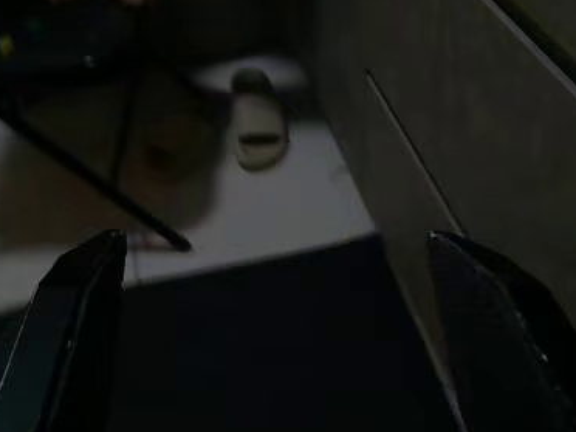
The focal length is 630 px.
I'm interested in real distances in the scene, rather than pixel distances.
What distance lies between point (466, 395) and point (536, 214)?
39.2 centimetres

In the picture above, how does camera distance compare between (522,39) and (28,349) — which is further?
(522,39)

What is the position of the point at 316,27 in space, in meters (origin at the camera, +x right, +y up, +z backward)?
(0.045, 0.296, -0.970)

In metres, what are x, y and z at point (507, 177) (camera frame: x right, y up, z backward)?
(0.165, 0.030, -0.493)

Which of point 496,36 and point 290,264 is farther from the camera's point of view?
point 290,264

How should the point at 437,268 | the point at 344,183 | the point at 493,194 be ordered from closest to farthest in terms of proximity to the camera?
1. the point at 437,268
2. the point at 493,194
3. the point at 344,183

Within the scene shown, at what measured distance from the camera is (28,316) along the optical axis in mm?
77

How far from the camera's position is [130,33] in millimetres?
818

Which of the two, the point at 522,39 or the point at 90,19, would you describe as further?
the point at 90,19

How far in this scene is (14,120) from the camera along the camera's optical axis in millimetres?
826

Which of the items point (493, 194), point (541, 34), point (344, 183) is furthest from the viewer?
point (344, 183)

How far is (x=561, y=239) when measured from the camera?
1.451 ft

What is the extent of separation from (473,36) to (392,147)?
29.0 cm

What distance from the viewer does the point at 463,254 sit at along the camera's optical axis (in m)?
0.103

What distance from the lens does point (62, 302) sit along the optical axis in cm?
7.9

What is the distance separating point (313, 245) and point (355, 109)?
0.232 m

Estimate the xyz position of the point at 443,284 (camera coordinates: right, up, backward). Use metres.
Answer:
(0.027, -0.011, -0.113)

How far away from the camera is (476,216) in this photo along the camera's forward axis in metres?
0.564

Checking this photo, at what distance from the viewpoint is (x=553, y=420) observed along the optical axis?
0.076 m

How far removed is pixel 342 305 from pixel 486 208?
40.2 cm

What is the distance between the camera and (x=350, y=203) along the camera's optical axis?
3.466ft

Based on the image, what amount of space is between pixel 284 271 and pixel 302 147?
28.7 cm

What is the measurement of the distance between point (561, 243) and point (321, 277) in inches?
20.59
